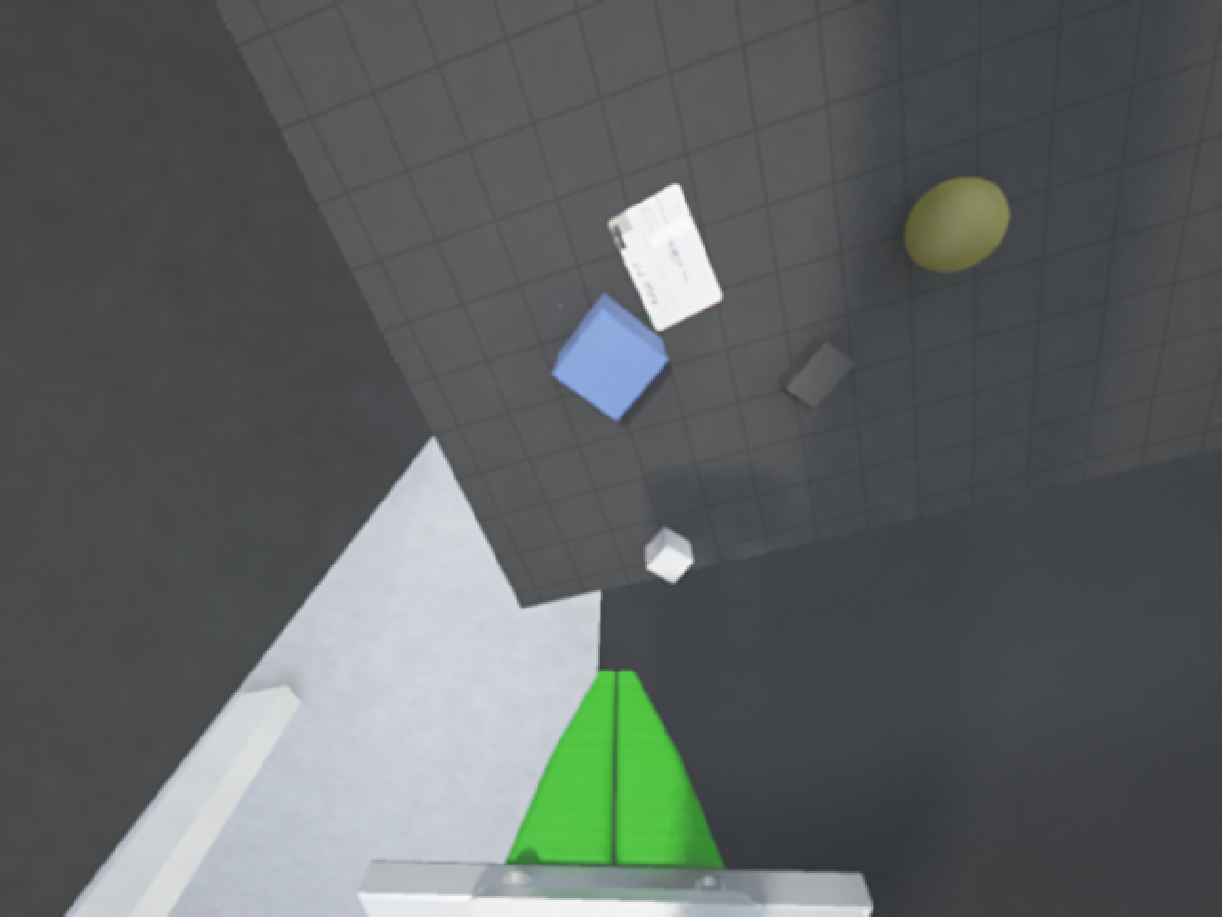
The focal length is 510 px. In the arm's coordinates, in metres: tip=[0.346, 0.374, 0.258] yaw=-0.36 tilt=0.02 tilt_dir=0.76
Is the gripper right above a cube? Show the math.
Cube: pixel (610, 358)
Spot straight below the gripper: (617, 385)
Gap right in the picture: about -0.005 m
Gap up in the picture: about 0.019 m
Picture right, in the arm's axes = (cos(yaw), sin(yaw)) = (cos(-0.36), sin(-0.36)) = (0.936, -0.352)
Picture up, in the arm's axes = (-sin(yaw), cos(yaw)) = (0.352, 0.936)
Move = gap right * picture right + gap up * picture up = -0.005 * (0.936, -0.352) + 0.019 * (0.352, 0.936) = (0.002, 0.020) m
Target = tip + move = (0.346, 0.374) + (0.002, 0.020) = (0.348, 0.394) m
Distance to move = sqrt(0.002^2 + 0.020^2) = 0.02010 m
Lined up (within 0.02 m)? 0.02010 >= 0.02, so no
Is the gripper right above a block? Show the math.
Block: pixel (816, 371)
Spot straight below the gripper: (617, 385)
Gap right in the picture: about 0.152 m
Gap up in the picture: about -0.001 m
Picture right, in the arm's axes = (cos(yaw), sin(yaw)) = (cos(-0.36), sin(-0.36)) = (0.936, -0.352)
Picture up, in the arm's axes = (-sin(yaw), cos(yaw)) = (0.352, 0.936)
Move = gap right * picture right + gap up * picture up = 0.152 * (0.936, -0.352) + (-0.001) * (0.352, 0.936) = (0.142, -0.054) m
Target = tip + move = (0.346, 0.374) + (0.142, -0.054) = (0.488, 0.320) m
Distance to move = sqrt(0.142^2 + (-0.054)^2) = 0.152 m
Lined up (within 0.02 m)? 0.152 >= 0.02, so no
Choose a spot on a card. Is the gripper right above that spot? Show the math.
Card: pixel (665, 256)
Spot straight below the gripper: (617, 385)
Gap right in the picture: about 0.035 m
Gap up in the picture: about 0.078 m
Picture right, in the arm's axes = (cos(yaw), sin(yaw)) = (cos(-0.36), sin(-0.36)) = (0.936, -0.352)
Picture up, in the arm's axes = (-sin(yaw), cos(yaw)) = (0.352, 0.936)
Move = gap right * picture right + gap up * picture up = 0.035 * (0.936, -0.352) + 0.078 * (0.352, 0.936) = (0.060, 0.061) m
Target = tip + move = (0.346, 0.374) + (0.060, 0.061) = (0.406, 0.435) m
Distance to move = sqrt(0.060^2 + 0.061^2) = 0.086 m
Lined up (within 0.02 m)? 0.086 >= 0.02, so no
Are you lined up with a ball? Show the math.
Ball: pixel (957, 224)
Spot straight below the gripper: (617, 385)
Gap right in the picture: about 0.208 m
Gap up in the picture: about 0.103 m
Picture right, in the arm's axes = (cos(yaw), sin(yaw)) = (cos(-0.36), sin(-0.36)) = (0.936, -0.352)
Picture up, in the arm's axes = (-sin(yaw), cos(yaw)) = (0.352, 0.936)
Move = gap right * picture right + gap up * picture up = 0.208 * (0.936, -0.352) + 0.103 * (0.352, 0.936) = (0.231, 0.023) m
Target = tip + move = (0.346, 0.374) + (0.231, 0.023) = (0.577, 0.397) m
Distance to move = sqrt(0.231^2 + 0.023^2) = 0.232 m
Lined up (within 0.02 m)? 0.232 >= 0.02, so no
